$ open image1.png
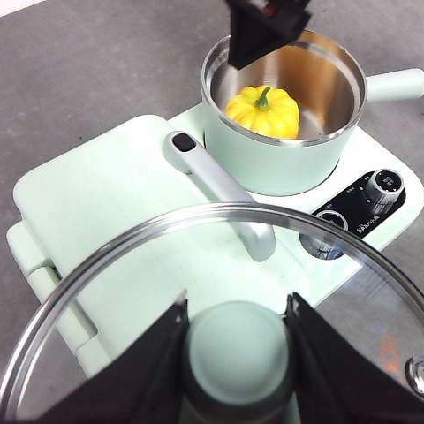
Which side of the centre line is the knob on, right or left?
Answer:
right
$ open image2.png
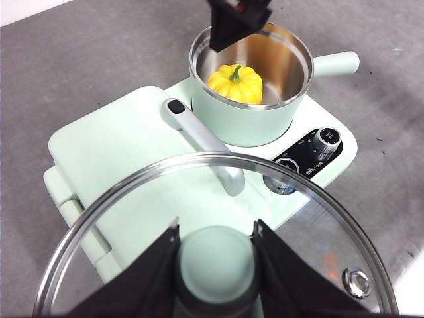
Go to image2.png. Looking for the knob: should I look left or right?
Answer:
right
